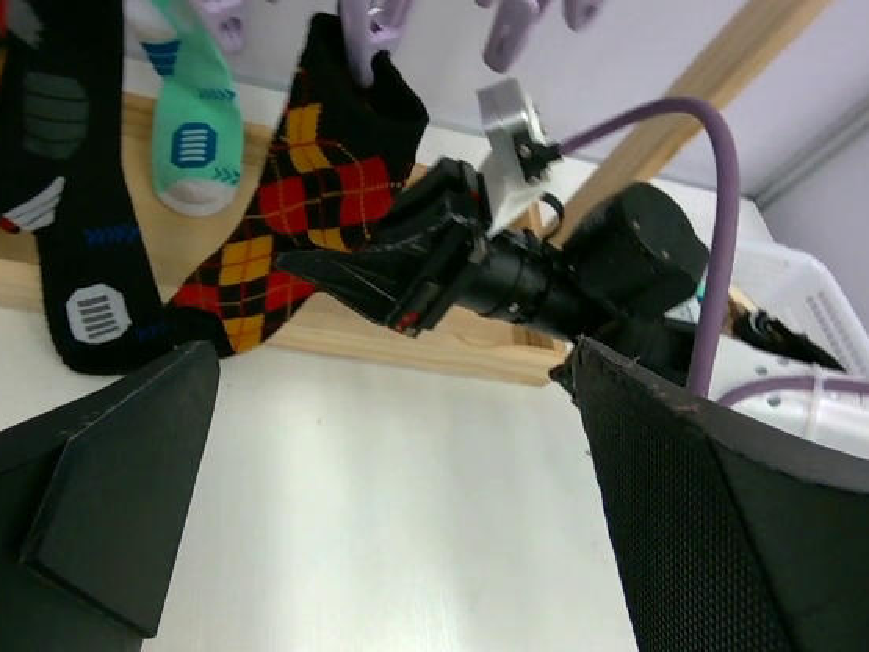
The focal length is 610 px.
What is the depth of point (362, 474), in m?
0.535
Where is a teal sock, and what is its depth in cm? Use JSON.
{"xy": [198, 135], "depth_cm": 59.9}
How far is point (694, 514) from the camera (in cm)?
8.9
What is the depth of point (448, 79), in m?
0.810
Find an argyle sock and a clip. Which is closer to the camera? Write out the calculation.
Argyle sock: pixel (340, 159), depth ≈ 32.7 cm
Clip: pixel (522, 8), depth ≈ 25.0 cm
Comparison: 25.0 < 32.7
Closer to the camera: clip
